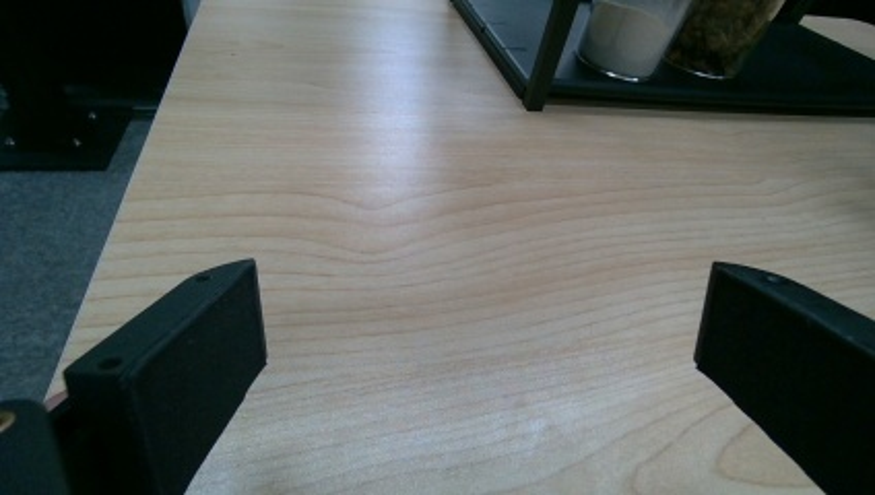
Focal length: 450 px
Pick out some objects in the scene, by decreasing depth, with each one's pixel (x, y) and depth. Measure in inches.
1. black metal rack: [793, 69]; 14.2 in
2. glass jar: [717, 38]; 12.2 in
3. glass jar: [628, 40]; 11.1 in

